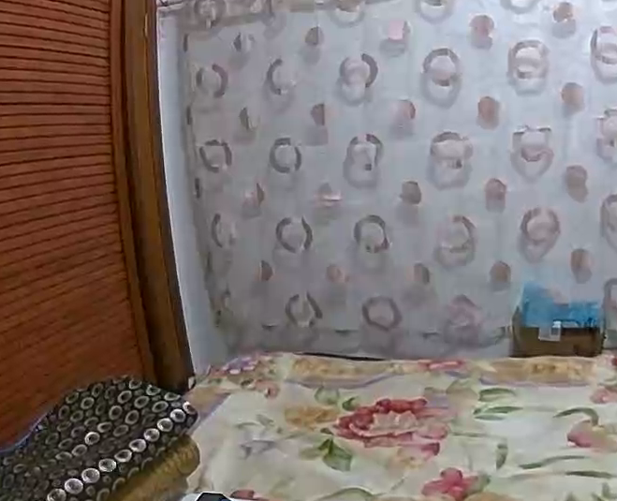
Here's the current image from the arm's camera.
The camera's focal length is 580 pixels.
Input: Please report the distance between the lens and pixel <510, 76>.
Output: 195.5 centimeters.
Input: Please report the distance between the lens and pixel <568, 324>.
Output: 178.6 centimeters.
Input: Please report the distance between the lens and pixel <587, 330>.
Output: 174.6 centimeters.
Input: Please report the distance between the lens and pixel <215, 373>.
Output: 153.4 centimeters.
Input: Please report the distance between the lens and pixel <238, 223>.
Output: 244.1 centimeters.
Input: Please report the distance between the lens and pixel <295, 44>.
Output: 223.1 centimeters.
